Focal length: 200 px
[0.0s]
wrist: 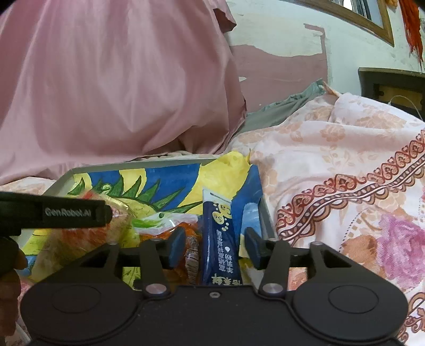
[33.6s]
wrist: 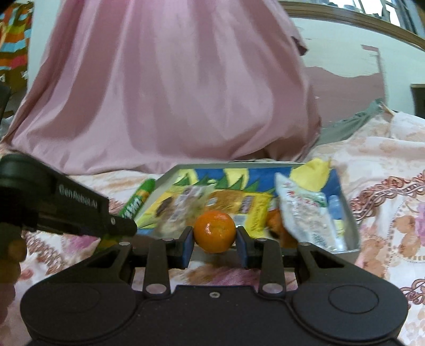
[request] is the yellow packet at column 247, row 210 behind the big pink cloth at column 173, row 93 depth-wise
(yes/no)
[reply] No
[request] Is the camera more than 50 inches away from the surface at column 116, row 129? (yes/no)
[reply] No
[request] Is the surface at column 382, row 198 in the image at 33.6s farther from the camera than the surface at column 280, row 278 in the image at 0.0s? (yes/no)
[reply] Yes
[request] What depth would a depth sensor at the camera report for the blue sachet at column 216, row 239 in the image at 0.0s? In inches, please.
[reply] 7 inches
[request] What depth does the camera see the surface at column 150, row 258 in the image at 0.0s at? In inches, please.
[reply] 3 inches
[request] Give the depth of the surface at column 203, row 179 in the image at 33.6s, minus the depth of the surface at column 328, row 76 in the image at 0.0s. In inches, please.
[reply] -5 inches
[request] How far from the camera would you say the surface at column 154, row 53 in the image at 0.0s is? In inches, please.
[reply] 15 inches
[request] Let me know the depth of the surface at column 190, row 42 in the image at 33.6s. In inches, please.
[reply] 20 inches
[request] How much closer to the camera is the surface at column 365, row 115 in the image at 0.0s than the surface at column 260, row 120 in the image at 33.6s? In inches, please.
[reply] 11 inches
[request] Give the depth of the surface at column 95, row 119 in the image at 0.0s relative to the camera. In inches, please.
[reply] 17 inches
